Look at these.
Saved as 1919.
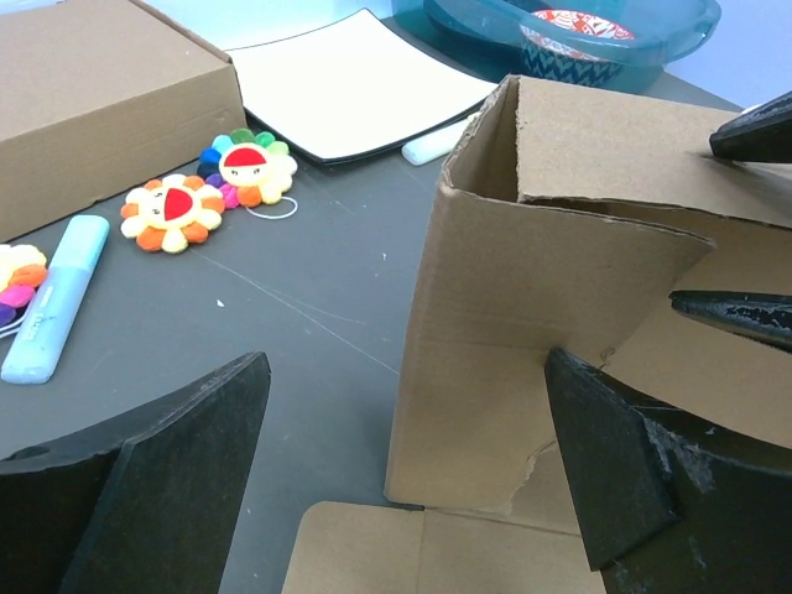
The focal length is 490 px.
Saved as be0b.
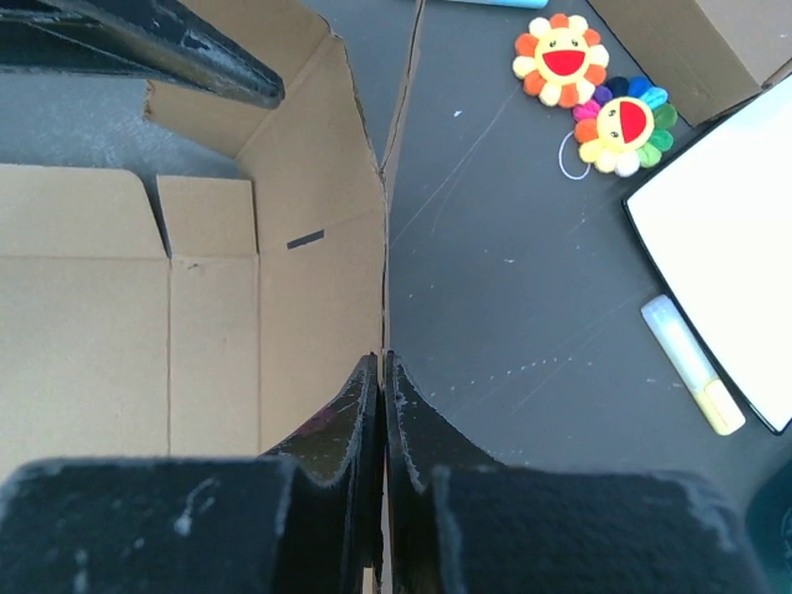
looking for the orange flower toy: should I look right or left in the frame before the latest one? left
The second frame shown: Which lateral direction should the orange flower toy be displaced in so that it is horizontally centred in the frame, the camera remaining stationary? left
